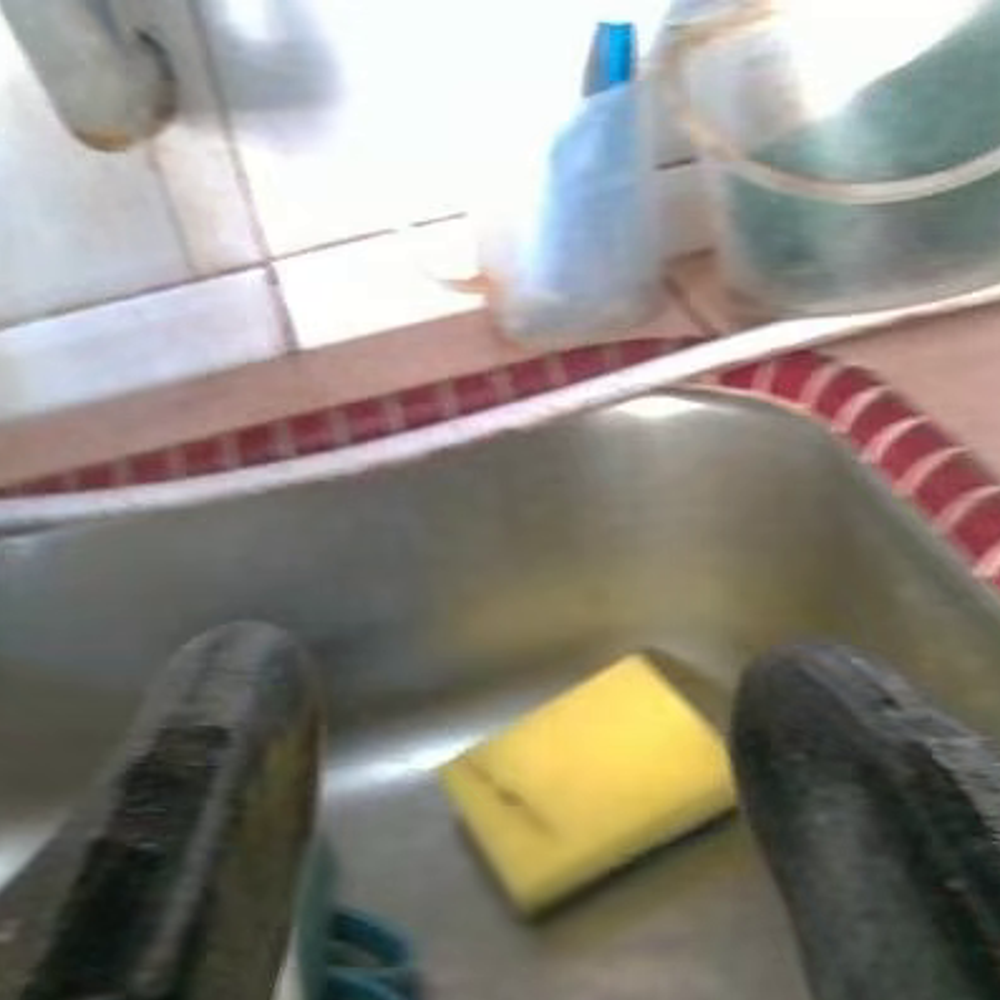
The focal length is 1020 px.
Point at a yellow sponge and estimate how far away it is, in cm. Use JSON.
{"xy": [613, 769], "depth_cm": 36.8}
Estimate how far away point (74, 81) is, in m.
0.286
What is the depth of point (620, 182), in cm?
32.6
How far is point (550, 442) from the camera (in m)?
0.340
